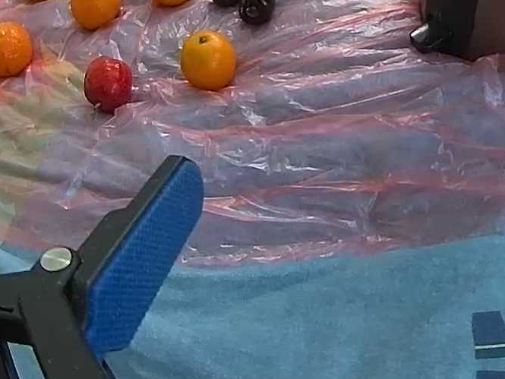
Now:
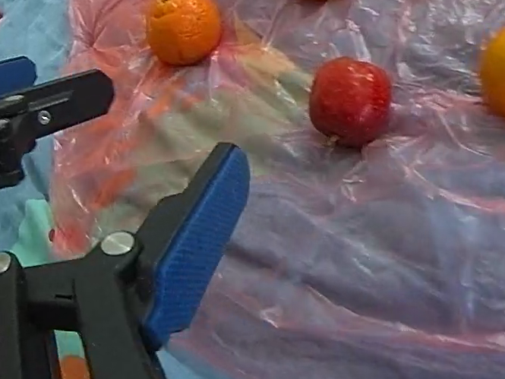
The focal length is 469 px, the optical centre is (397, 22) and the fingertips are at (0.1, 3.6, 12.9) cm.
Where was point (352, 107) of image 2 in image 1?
[107, 83]
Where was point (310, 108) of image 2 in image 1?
[85, 90]
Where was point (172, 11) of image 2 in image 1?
[1, 36]
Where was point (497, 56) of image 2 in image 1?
[187, 49]
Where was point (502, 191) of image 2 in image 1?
[189, 125]
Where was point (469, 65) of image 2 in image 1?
[178, 61]
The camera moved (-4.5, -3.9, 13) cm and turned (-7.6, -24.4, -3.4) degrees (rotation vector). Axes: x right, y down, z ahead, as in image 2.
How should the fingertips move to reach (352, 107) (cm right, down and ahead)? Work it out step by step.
Match in image 1: (107, 83)
Lens distortion: too large to triangulate
Estimated depth ≈ 17.6 cm
Right of the camera = (x - centre x) × depth / focal length = (352 - 397) × 17.6 / 469 = -1.7 cm
Down from the camera = (y - centre y) × depth / focal length = (107 - 22) × 17.6 / 469 = 3.2 cm
Offset = (right, down, depth) - fingertips = (-1.7, 3.2, 17.6) - (0.1, 3.6, 12.9) = (-1.8, -0.4, 4.7) cm
Between the fingers? no
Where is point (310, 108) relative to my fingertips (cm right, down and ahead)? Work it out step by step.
Match in image 1: (85, 90)
Lens distortion: too large to triangulate
Estimated depth ≈ 18.6 cm
Right of the camera ≈ -3.6 cm
Down from the camera ≈ 3.5 cm
Offset = (right, down, depth) - fingertips = (-3.6, 3.5, 18.6) - (0.1, 3.6, 12.9) = (-3.7, -0.1, 5.7) cm
Between the fingers? no
